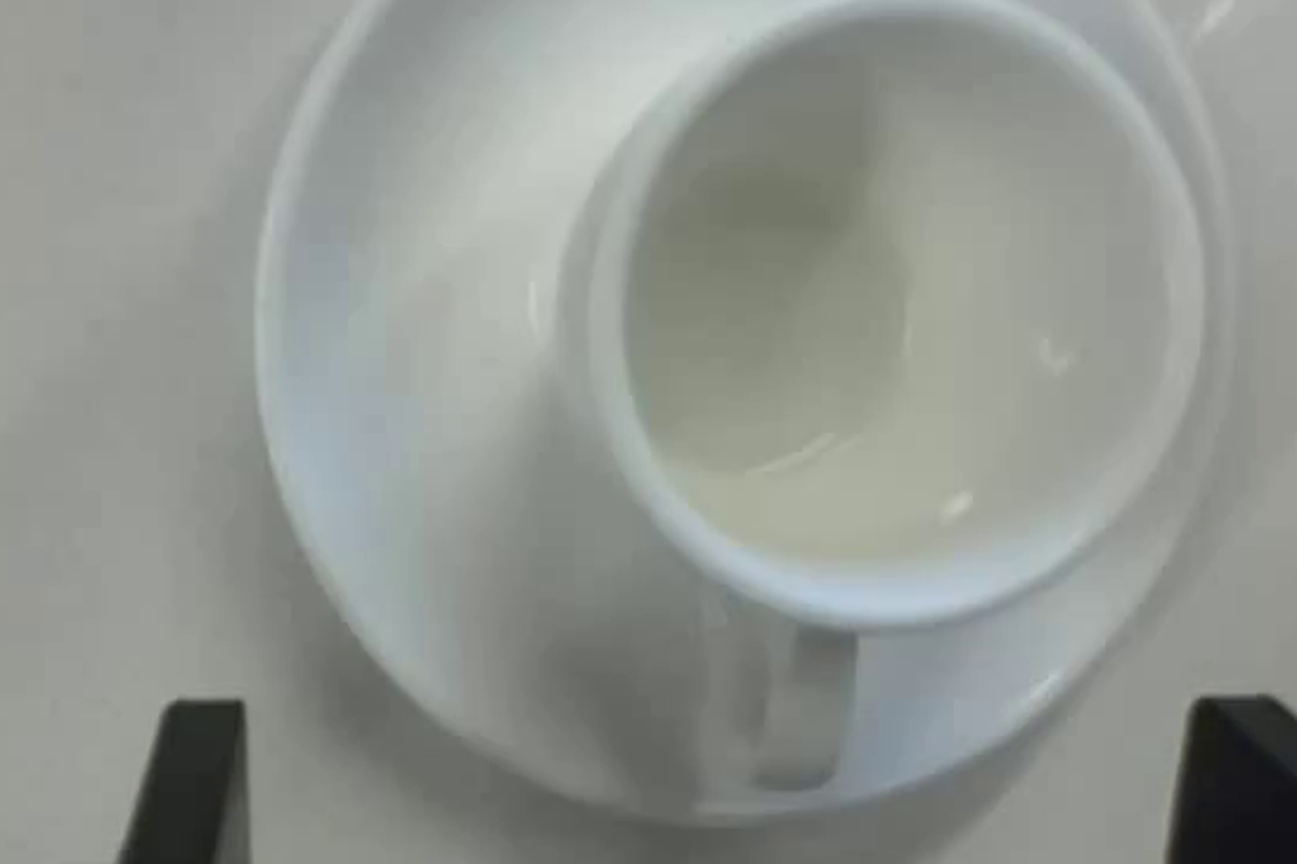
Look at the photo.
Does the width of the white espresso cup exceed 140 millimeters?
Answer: no
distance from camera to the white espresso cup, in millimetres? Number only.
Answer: 214
